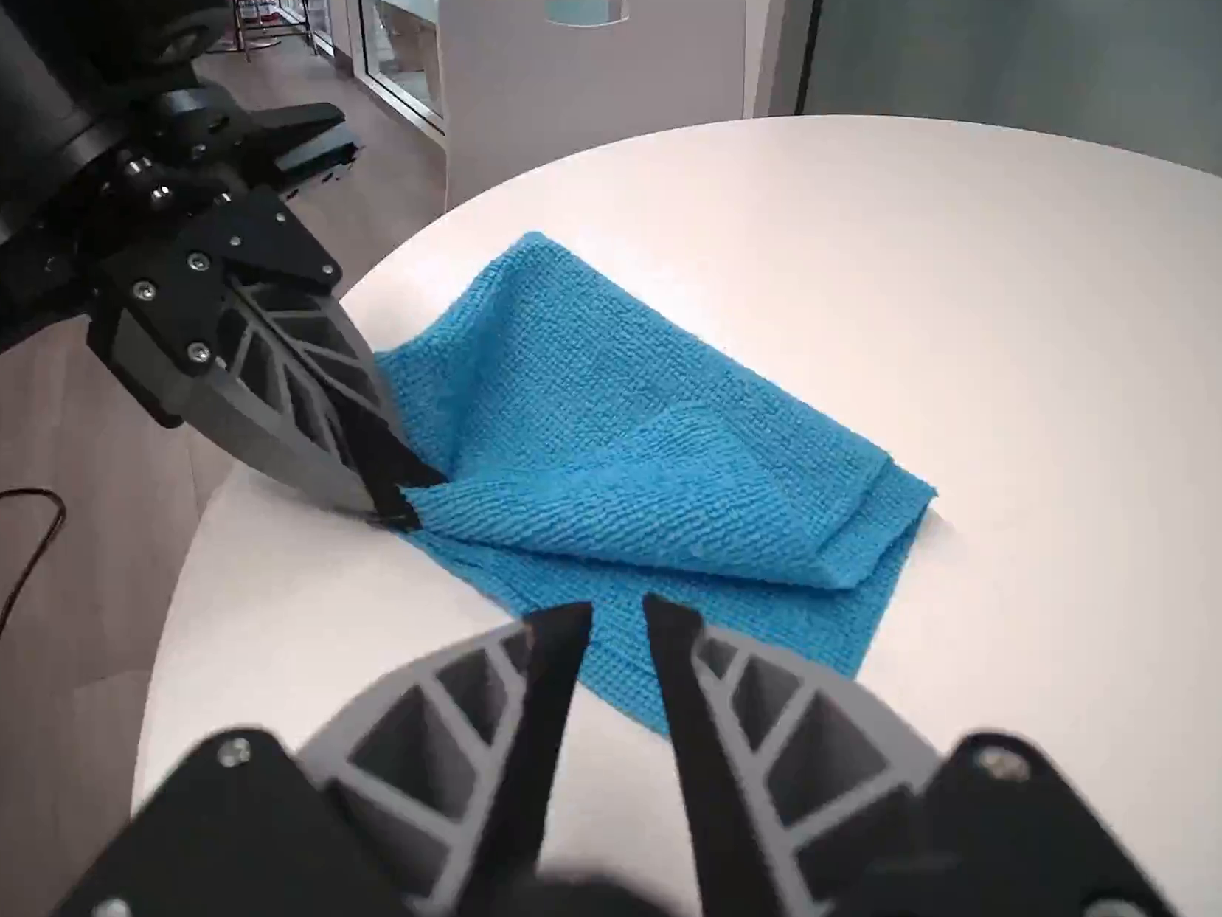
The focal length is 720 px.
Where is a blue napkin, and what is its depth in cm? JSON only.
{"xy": [616, 460], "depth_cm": 20.3}
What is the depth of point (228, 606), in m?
0.168
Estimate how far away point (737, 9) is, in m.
0.974
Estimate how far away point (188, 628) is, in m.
0.163
